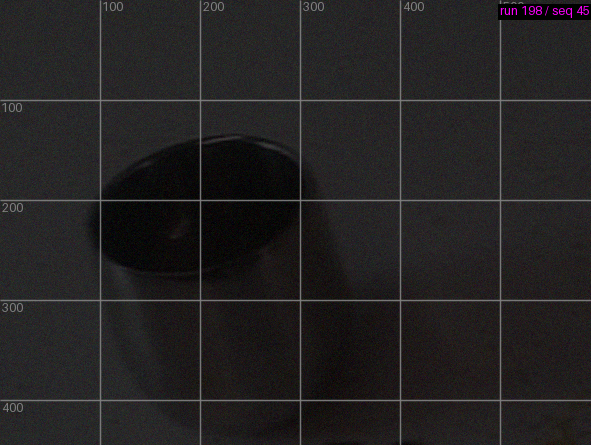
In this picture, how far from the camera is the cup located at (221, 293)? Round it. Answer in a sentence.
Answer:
It's about 0.27 metres away.
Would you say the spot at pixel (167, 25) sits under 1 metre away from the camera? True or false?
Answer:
True.
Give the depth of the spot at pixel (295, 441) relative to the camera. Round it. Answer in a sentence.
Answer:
That's 0.31 metres.
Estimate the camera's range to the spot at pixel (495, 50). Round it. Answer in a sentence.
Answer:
That's 0.48 metres.
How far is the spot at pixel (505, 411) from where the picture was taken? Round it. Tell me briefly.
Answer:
Roughly 0.31 metres from the viewpoint.
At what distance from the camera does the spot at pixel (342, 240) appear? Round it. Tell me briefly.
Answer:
0.39 metres from the camera.
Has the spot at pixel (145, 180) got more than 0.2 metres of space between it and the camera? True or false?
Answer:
True.
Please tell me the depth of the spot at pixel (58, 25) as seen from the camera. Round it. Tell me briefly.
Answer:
Looks like 0.59 metres.
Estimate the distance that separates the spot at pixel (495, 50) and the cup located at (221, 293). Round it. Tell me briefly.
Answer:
Straight line: 0.26 metres.
